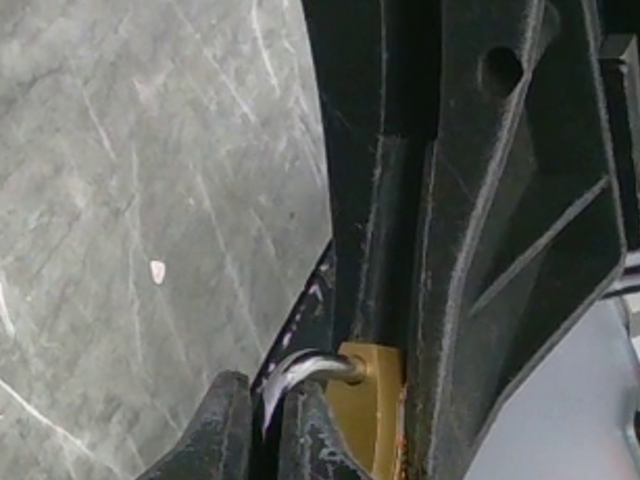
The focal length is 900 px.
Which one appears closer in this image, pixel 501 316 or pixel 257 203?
pixel 501 316

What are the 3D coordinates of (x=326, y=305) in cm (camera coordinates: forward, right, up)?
(48.1, 0.3, -3.6)

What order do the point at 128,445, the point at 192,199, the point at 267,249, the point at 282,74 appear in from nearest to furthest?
the point at 128,445, the point at 192,199, the point at 267,249, the point at 282,74

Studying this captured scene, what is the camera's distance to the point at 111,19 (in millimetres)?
398

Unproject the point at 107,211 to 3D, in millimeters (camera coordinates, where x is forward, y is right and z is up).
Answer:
(366, -86, 11)

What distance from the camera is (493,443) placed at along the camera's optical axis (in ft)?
2.003

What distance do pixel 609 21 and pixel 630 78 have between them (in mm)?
13

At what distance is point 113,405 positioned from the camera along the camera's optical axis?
0.344 metres

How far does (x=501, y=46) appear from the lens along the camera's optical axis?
0.165m

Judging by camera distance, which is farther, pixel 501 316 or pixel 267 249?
pixel 267 249

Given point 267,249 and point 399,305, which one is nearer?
point 399,305

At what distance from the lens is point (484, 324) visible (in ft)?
0.586

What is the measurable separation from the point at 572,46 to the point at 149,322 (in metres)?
0.240

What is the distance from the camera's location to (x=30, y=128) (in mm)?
344

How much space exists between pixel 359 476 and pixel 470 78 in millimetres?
92

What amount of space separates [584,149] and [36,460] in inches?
8.58

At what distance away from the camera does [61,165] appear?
35.3 centimetres

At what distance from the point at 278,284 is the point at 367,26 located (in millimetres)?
283

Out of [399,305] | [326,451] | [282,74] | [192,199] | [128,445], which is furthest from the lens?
[282,74]

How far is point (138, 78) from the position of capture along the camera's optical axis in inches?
15.84

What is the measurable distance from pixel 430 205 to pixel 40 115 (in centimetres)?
22.5

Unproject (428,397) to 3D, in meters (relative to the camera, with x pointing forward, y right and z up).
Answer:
(0.166, 0.020, -0.029)

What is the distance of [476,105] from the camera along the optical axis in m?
0.167
